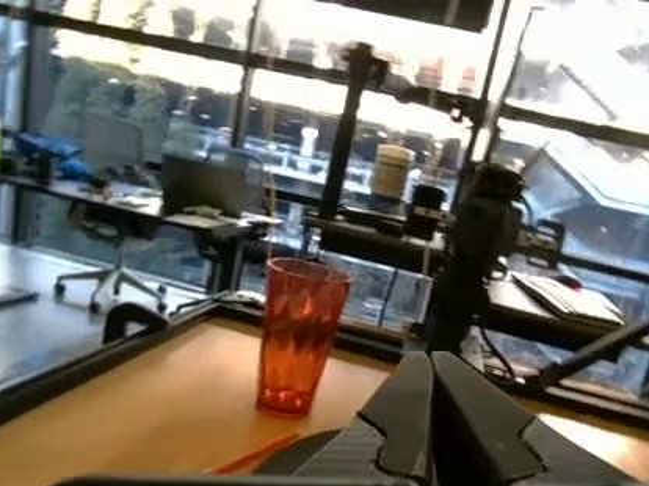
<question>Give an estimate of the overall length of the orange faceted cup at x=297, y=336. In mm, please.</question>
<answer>173 millimetres</answer>
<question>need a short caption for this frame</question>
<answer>Gripper near a red-orange tumbler in a sunlit office</answer>
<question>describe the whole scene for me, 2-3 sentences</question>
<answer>A wooden-topped table with a dark raised edge holds a translucent orange-red tumbler, with dark gripper fingers in the foreground. Behind it is a bright office space with a desk, a monitor and a wheeled office chair. Large windows along the back look out on trees and buildings.</answer>
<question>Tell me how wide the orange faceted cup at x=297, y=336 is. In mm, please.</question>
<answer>75 millimetres</answer>
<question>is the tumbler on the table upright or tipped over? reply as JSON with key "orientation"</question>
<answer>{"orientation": "upright"}</answer>
